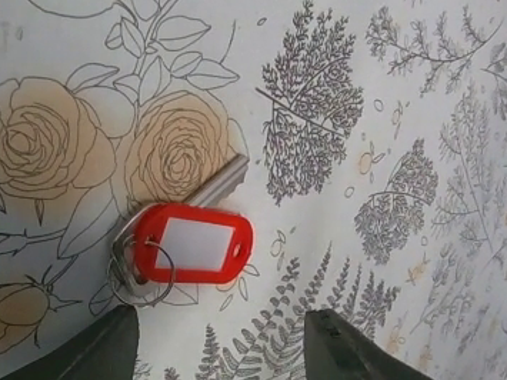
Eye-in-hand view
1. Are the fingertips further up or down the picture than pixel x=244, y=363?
Up.
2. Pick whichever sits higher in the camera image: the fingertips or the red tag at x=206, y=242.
The red tag at x=206, y=242.
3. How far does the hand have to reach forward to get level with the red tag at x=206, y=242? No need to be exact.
2 cm.
